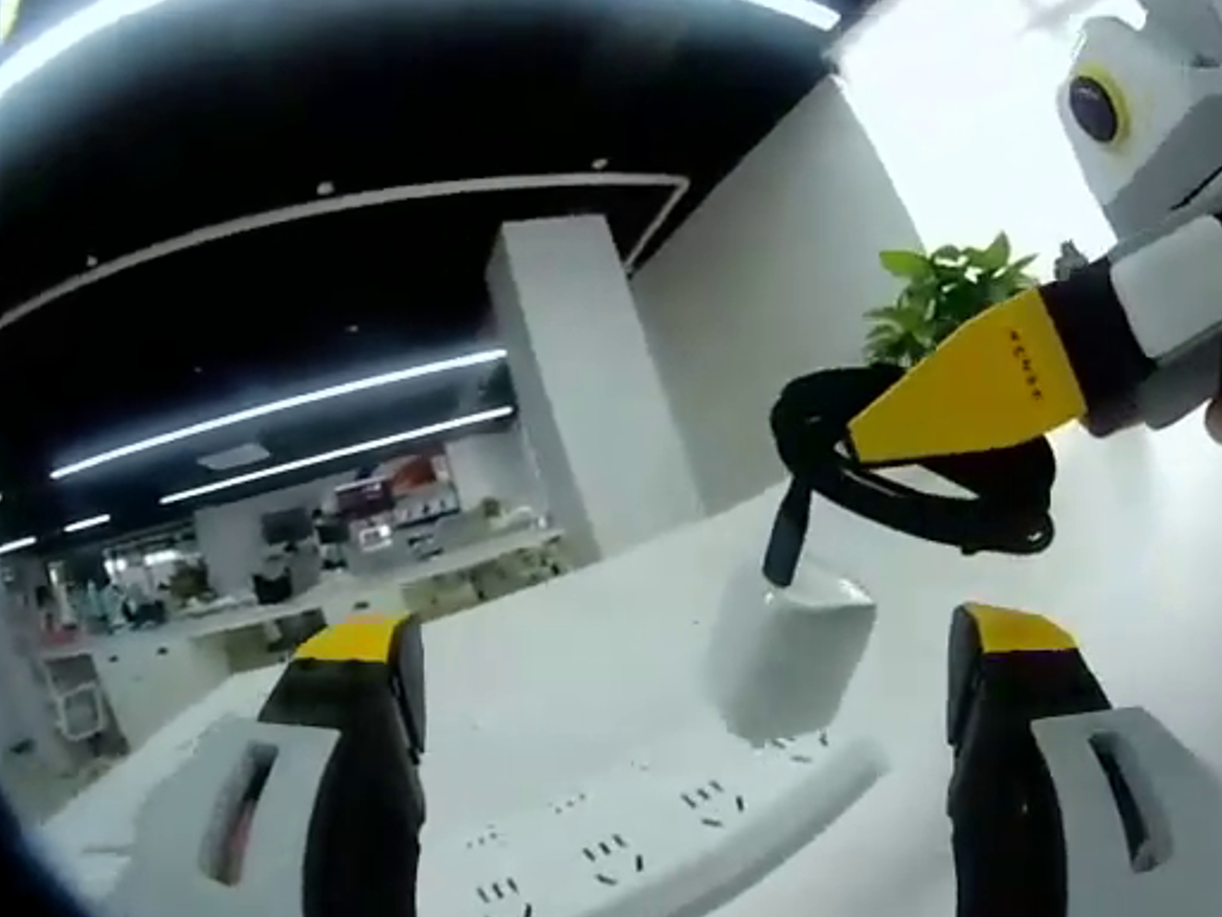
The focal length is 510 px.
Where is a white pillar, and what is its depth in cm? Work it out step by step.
Pixel: (594, 410)
Opposite edges: (521, 402), (652, 359)
Size in the image = √((652 − 521)² + (402 − 359)²) = 138 px
Actual size ≈ 83.7 cm
Depth = focal length × actual size / size in the image = 510 × 83.7 / 138 = 309.3 cm
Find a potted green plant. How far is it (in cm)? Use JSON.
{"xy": [954, 284], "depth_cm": 76.2}
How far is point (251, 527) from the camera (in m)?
3.152
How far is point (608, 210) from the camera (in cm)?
338.4
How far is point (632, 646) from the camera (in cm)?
43.0
